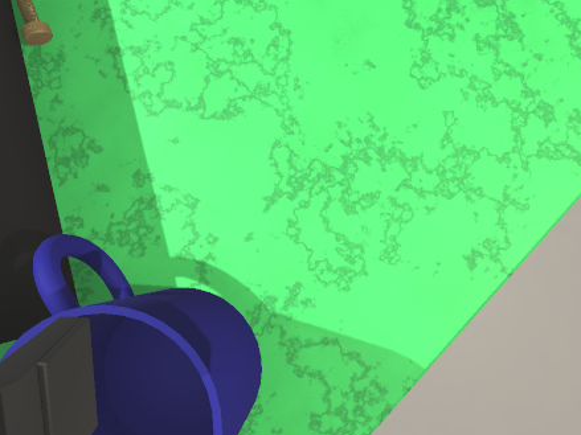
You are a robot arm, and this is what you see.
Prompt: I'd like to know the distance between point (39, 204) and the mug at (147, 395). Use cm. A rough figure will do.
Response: 12 cm

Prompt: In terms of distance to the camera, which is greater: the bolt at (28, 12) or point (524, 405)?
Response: Point (524, 405)

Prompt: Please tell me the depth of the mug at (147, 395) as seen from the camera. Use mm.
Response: 295 mm

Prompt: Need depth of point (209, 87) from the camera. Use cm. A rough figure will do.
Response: 31 cm

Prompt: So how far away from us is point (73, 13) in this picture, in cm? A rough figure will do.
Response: 32 cm

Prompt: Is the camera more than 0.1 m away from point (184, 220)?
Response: Yes

